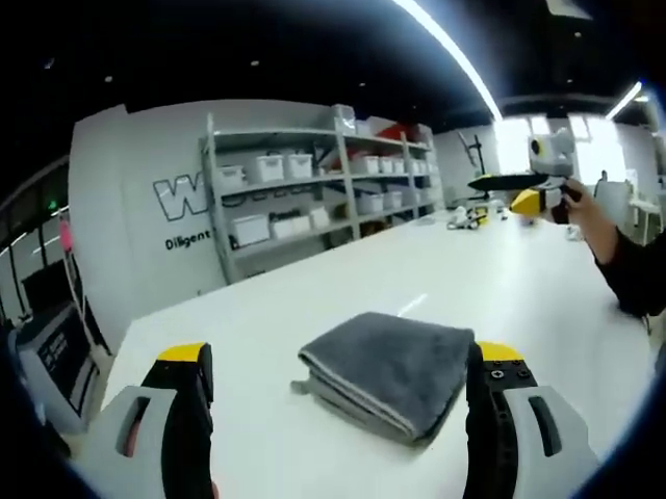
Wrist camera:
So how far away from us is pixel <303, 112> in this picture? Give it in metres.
roughly 3.196 metres

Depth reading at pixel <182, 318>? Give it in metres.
roughly 0.518 metres

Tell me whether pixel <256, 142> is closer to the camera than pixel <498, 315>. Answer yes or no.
no

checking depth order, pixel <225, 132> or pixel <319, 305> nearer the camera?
pixel <319, 305>

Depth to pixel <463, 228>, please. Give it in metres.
roughly 1.058 metres

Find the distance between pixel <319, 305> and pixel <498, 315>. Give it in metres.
roughly 0.400 metres

